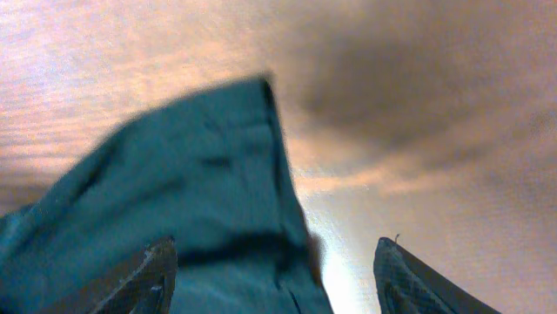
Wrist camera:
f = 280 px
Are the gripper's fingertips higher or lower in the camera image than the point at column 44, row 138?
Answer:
lower
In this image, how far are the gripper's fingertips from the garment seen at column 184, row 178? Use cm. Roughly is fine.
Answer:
14 centimetres
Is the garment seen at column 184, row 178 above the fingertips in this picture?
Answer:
yes
